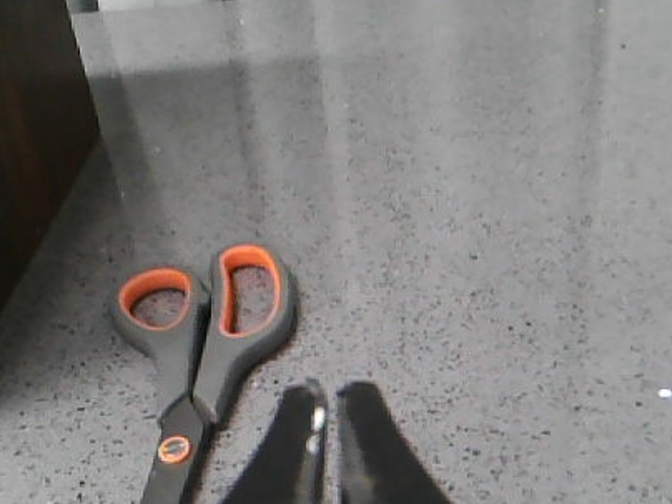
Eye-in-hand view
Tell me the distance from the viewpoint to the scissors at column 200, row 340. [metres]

0.324 metres or so.

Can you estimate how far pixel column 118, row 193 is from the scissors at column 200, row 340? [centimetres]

That's roughly 14.9 centimetres.

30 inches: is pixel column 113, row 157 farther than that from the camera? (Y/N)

N.

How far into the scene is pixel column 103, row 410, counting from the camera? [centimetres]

Approximately 30.7 centimetres.

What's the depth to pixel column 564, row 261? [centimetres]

Somewhere near 35.6 centimetres.

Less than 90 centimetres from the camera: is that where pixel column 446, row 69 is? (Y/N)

Y.

